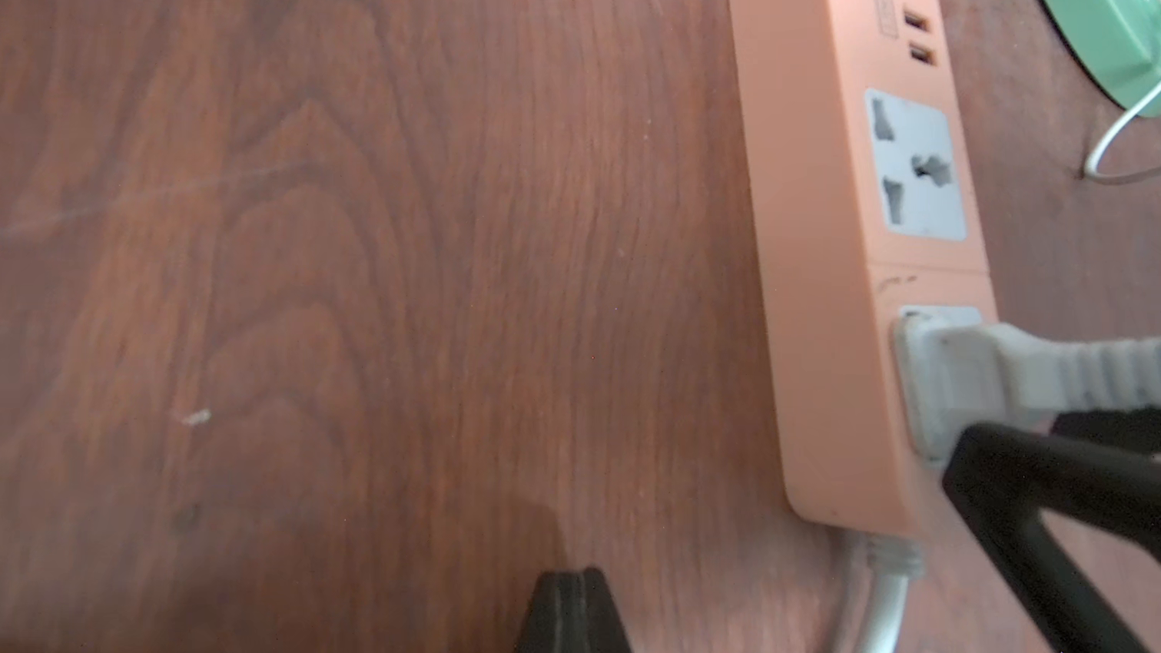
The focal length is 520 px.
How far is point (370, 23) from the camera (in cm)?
10.0
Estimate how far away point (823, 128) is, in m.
0.120
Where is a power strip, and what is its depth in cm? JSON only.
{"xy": [870, 242], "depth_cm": 11.1}
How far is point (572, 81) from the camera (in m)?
0.119
